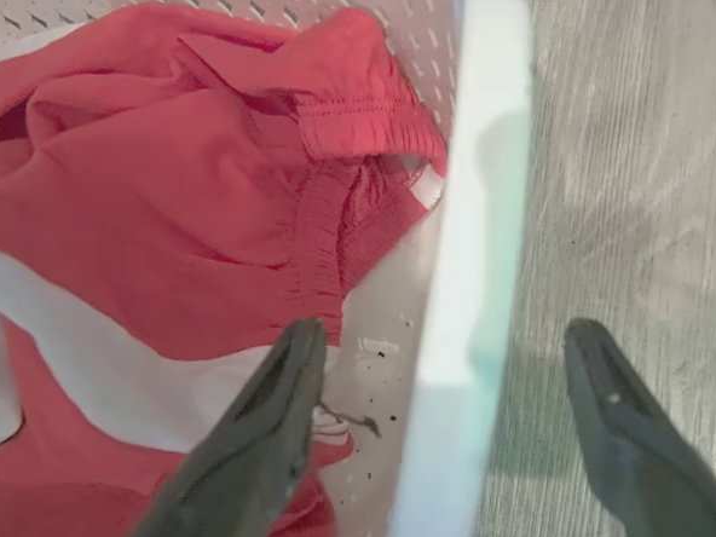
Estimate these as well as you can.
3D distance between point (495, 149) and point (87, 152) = 16.1 cm.
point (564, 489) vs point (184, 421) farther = Point (564, 489).
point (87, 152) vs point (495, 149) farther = Point (87, 152).
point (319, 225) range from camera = 20.9 cm.
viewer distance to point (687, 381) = 21.0 cm.
